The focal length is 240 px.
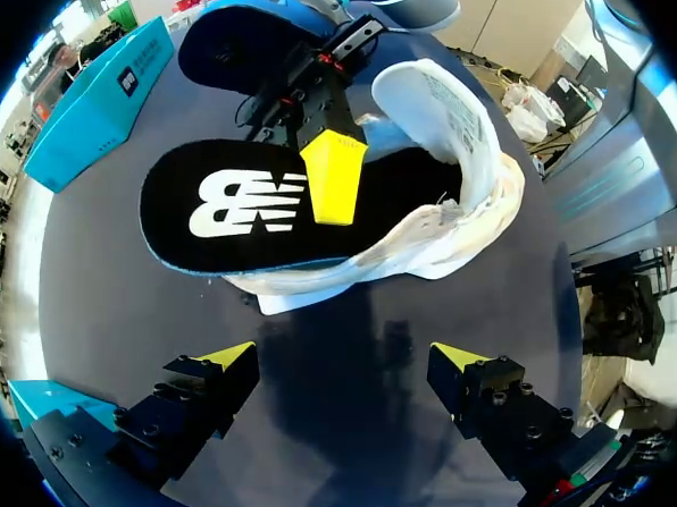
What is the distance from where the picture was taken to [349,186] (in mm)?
103

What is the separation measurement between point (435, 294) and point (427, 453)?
167 mm

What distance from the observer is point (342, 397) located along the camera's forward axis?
182mm

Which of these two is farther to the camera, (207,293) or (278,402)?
(207,293)

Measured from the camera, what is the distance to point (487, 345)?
0.195 meters

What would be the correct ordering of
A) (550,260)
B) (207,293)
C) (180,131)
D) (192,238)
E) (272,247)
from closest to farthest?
1. (192,238)
2. (272,247)
3. (207,293)
4. (550,260)
5. (180,131)

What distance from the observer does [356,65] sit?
108 millimetres

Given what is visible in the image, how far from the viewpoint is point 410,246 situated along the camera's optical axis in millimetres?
126

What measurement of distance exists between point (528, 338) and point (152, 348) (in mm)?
412

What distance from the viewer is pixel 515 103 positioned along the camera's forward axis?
131.5 cm

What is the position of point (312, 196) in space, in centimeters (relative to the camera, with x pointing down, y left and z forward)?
(-2.5, 1.1, 10.3)

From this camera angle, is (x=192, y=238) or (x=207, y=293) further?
(x=207, y=293)

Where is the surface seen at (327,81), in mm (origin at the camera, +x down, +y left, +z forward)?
(-88, 6, 100)

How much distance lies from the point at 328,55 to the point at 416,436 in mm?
304

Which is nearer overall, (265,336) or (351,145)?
(351,145)

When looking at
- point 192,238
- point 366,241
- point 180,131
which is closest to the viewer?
point 192,238

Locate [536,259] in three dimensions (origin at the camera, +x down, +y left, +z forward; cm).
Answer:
(0.6, -24.3, 22.1)

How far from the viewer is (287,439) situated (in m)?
0.168

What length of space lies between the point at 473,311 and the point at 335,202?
7.28 inches

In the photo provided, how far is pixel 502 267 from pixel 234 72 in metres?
0.296

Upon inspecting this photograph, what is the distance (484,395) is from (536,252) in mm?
262

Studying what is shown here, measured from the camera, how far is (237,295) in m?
0.202

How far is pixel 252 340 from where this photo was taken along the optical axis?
0.631 ft
